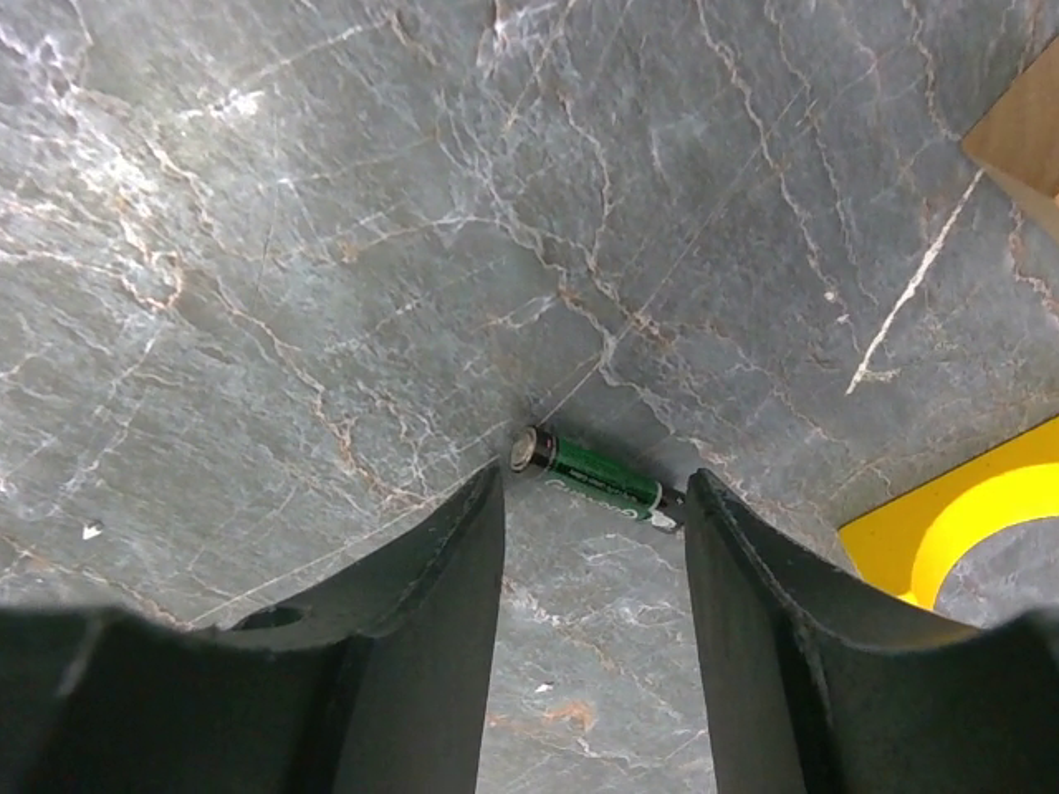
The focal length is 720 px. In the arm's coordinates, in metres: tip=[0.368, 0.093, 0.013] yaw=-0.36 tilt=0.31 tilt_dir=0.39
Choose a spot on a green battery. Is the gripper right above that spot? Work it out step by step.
Green battery: pixel (583, 472)
Where the gripper would land: (594, 479)
Gap right in the image ≈ -0.003 m
Gap up in the image ≈ 0.004 m
Image right, in the arm's axes = (cos(yaw), sin(yaw)) = (cos(-0.36), sin(-0.36)) = (0.936, -0.352)
Image up, in the arm's axes = (-sin(yaw), cos(yaw)) = (0.352, 0.936)
Move = gap right × image right + gap up × image up = -0.003 × (0.936, -0.352) + 0.004 × (0.352, 0.936) = (-0.001, 0.005) m
Target = tip + move = (0.368, 0.093) + (-0.001, 0.005) = (0.367, 0.098) m
Length of the move = √((-0.001)² + 0.005²) = 0.005 m
Lined up (within 0.02 m)? 0.005 < 0.02, so yes
